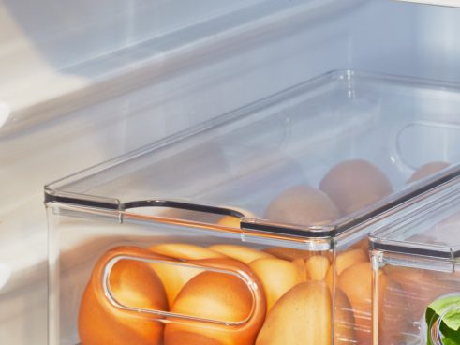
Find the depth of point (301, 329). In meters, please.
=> roughly 1.26 metres
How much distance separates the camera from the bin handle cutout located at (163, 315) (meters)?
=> roughly 1.28 metres
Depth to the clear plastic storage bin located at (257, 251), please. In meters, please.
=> roughly 1.28 metres
